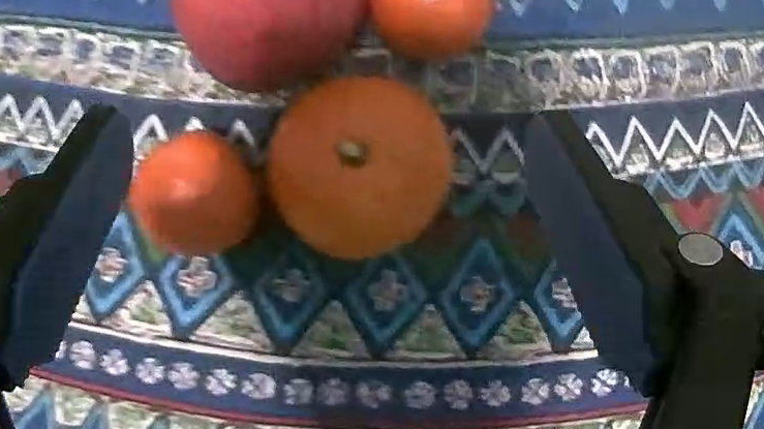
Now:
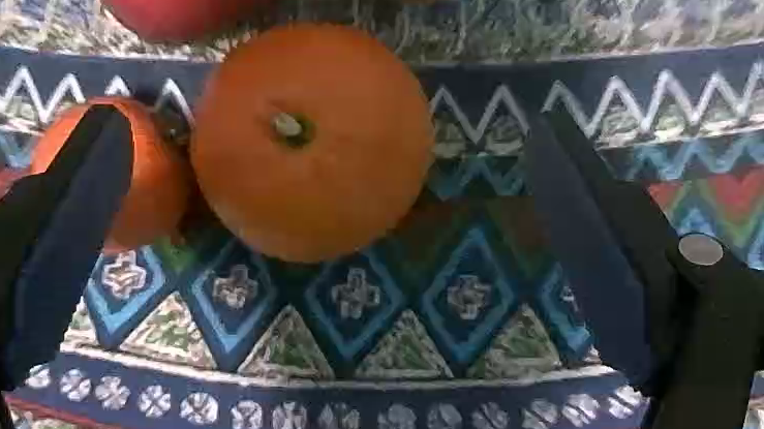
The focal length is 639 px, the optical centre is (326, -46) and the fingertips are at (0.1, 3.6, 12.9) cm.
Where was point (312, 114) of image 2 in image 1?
[368, 145]
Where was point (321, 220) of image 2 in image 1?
[369, 230]
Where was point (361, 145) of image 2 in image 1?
[401, 171]
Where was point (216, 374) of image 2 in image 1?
[273, 357]
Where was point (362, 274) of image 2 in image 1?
[393, 275]
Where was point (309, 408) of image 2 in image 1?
[350, 384]
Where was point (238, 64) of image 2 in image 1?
[299, 108]
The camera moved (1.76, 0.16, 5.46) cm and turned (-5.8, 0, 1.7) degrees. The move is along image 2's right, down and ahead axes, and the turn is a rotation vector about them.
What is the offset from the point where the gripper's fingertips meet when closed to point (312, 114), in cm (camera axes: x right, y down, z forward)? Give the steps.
Match in image 1: (368, 145)
Lens distortion: small
With the camera's turn undone = (368, 145) rotated by (5.8, 0, -1.7) degrees = (372, 75)
Disparity in x = 372 - 312 = 60 px
Pixels from centre = 372 - 326 = 46 px
Depth = (focal length × move right - pixels from centre × move ahead) / disparity = (639 × 1.76 - 46 × 5.46) / 60 = (1124.64 - 251.16) / 60 = 873.48 / 60 = 14.6 cm
Right of the camera = (x - centre x) × depth / focal length = (312 - 326) × 14.6 / 639 = -0.3 cm
Down from the camera = (y - centre y) × depth / focal length = (114 - (-46)) × 14.6 / 639 = 3.7 cm
Offset = (right, down, depth) - fingertips = (-0.3, 3.7, 14.6) - (0.1, 3.6, 12.9) = (-0.4, 0.1, 1.7) cm
Between the fingers? no
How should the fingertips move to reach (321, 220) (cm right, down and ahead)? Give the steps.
Match in image 1: (369, 230)
Lens distortion: too large to triangulate
Estimated depth ≈ 14.1 cm
Right of the camera ≈ -0.1 cm
Down from the camera ≈ 6.3 cm
Offset = (right, down, depth) - fingertips = (-0.1, 6.3, 14.1) - (0.1, 3.6, 12.9) = (-0.2, 2.7, 1.2) cm
Between the fingers? no
